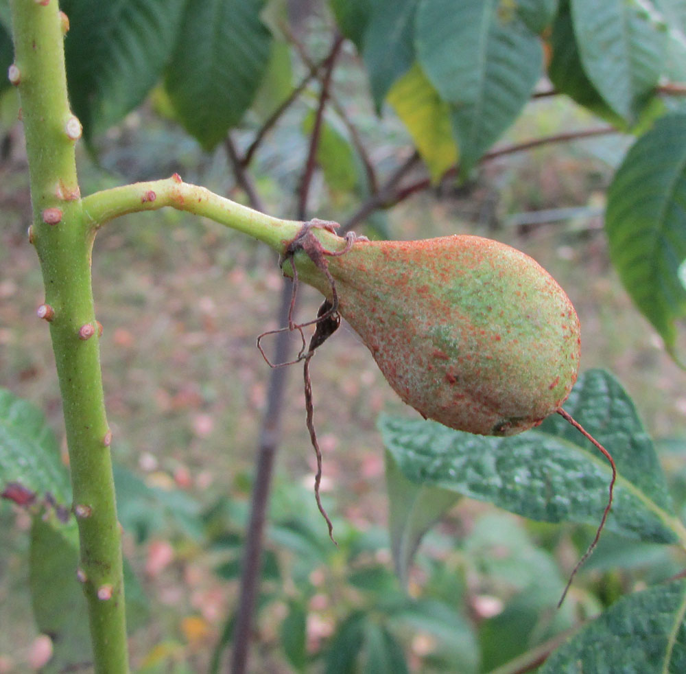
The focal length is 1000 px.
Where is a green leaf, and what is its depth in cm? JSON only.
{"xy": [549, 465], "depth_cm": 18.7}
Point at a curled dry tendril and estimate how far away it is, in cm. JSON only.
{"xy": [320, 332], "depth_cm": 15.0}
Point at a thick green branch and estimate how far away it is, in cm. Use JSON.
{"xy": [195, 205], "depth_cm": 13.2}
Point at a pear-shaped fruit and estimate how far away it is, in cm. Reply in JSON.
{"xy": [460, 328], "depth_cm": 13.7}
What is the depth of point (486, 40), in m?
0.215
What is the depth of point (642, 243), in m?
0.222
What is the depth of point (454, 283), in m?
0.138
